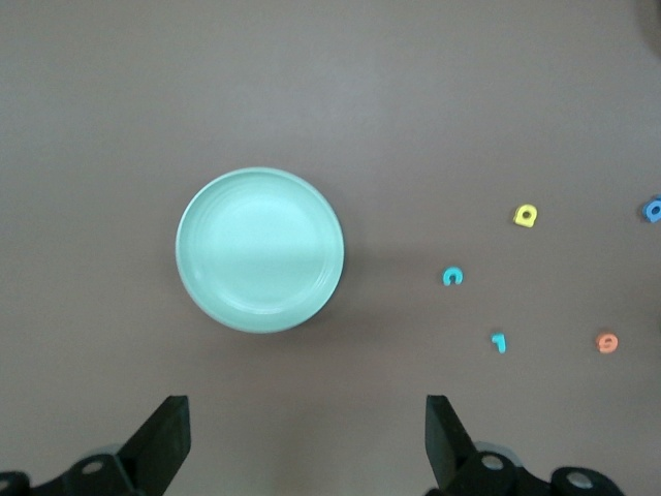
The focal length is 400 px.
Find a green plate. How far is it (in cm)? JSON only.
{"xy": [260, 243], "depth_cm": 49.2}
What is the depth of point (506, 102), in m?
0.470
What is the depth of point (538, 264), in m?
0.511
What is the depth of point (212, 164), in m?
0.477
